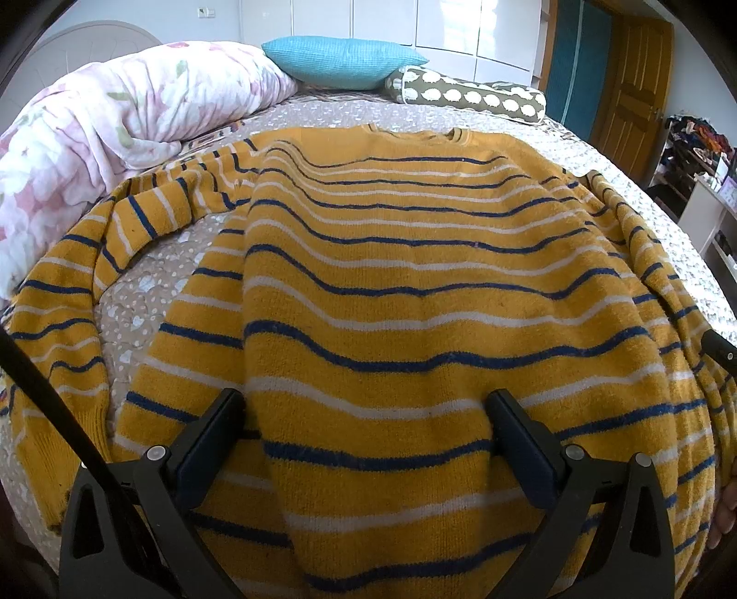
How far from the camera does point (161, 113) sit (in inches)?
11.37

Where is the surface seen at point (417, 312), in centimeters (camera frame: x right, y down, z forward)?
(2.3, 0.1, 12.8)

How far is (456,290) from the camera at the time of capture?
0.13 meters

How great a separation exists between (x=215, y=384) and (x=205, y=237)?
0.13 metres

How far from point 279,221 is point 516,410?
0.14m

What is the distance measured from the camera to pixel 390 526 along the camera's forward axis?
64 mm

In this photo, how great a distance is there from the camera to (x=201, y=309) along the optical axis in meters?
0.13

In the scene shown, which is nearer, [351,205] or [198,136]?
[351,205]

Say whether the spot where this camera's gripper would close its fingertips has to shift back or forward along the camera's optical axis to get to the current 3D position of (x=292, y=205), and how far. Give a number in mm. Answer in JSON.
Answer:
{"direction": "forward", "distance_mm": 30}

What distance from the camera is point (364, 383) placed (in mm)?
103

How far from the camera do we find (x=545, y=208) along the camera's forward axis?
0.550 ft

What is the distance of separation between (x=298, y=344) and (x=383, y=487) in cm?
5.6

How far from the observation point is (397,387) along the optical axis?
4.04 inches

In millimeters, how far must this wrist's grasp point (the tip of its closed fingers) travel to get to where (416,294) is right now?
49

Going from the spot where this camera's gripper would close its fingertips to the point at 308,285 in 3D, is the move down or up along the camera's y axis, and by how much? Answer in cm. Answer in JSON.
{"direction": "up", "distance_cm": 4.5}

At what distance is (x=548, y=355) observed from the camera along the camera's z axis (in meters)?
0.10

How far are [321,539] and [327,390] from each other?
5.0 cm

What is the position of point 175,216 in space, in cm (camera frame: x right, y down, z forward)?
(-15.8, -7.6, 18.6)

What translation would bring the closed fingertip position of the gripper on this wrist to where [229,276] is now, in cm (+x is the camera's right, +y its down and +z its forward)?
(-7.5, -5.3, 1.2)

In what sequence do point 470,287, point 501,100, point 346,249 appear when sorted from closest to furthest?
point 470,287
point 346,249
point 501,100

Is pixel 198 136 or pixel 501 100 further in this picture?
pixel 501 100

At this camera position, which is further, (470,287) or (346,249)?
(346,249)

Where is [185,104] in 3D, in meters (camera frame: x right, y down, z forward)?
(-0.315, -0.355, 0.318)

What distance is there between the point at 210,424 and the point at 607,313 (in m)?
0.18

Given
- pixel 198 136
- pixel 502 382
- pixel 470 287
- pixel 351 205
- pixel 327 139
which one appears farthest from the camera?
pixel 198 136

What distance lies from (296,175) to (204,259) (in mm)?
94

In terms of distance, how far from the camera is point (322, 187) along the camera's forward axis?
0.21 meters
